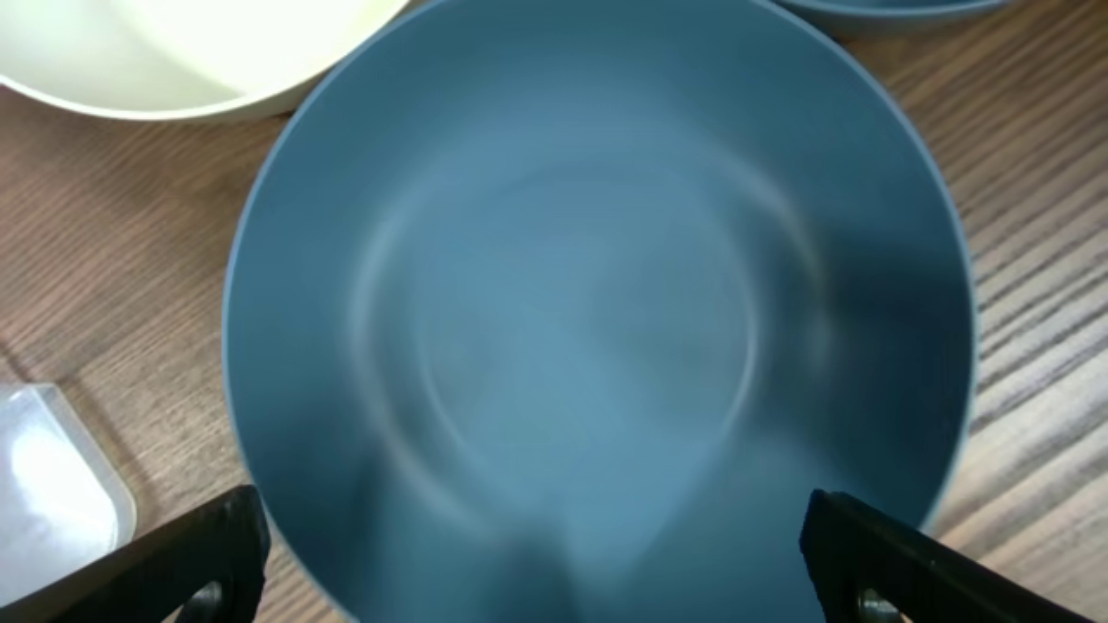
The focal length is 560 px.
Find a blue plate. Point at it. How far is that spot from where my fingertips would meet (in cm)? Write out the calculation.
Where the fingertips would meet: at (547, 515), depth ≈ 9.5 cm
Blue plate: at (598, 314), depth ≈ 19.4 cm
Ahead = object depth - fingertip depth = 19.4 - 9.5 = 9.9 cm
Right of the fingertips ≈ 1.7 cm
Down from the fingertips ≈ -3.3 cm
Straight-line distance = √(ahead² + right² + down²) = √(9.9² + 1.7² + (-3.3)²) = 10.6 cm
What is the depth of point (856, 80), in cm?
14.4
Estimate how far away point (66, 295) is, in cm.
20.8
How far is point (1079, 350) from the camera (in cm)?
18.7
